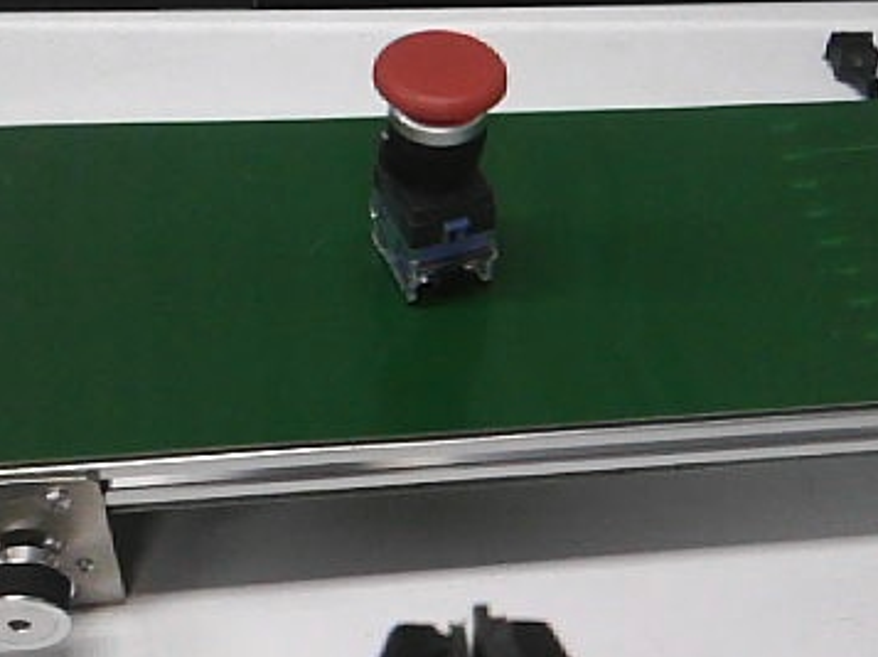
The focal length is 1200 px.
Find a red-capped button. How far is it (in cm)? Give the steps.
Pixel: (436, 75)
Opposite edges: (375, 78), (505, 78)
Size in pixels = 505 - 375 = 130 px
Actual size ≈ 3.6 cm
Depth = focal length · actual size / size in pixels = 1200 · 3.6 / 130 = 33.2 cm
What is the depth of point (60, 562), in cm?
36.2
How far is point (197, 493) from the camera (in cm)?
35.2
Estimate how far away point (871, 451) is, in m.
0.38
